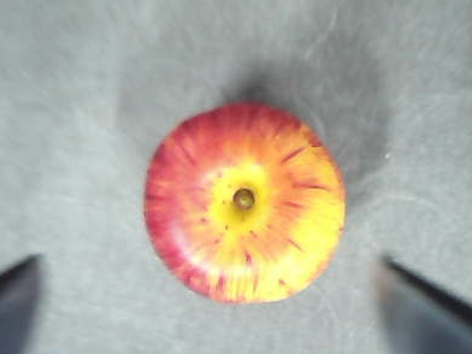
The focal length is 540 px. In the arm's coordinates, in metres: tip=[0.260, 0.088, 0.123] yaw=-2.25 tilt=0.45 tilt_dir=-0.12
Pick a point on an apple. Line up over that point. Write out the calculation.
Apple: at (245, 189)
Going straight down, the gripper lands at: (246, 243)
Offset right in the image ≈ 0.000 m
Offset up in the image ≈ 0.018 m
Image right, in the arm's axes = (cos(yaw), sin(yaw)) = (cos(-2.25), sin(-2.25)) = (-0.628, -0.778)
Image up, in the arm's axes = (-sin(yaw), cos(yaw)) = (0.778, -0.628)
Move = offset right × image right + offset up × image up = 0.000 × (-0.628, -0.778) + 0.018 × (0.778, -0.628) = (0.014, -0.011) m
New position = tip + move = (0.260, 0.088) + (0.014, -0.011) = (0.274, 0.077) m
Length of the move = √(0.014² + (-0.011)²) = 0.018 m
Lined up before moving (within 0.02 m)? 0.018 < 0.02, so yes
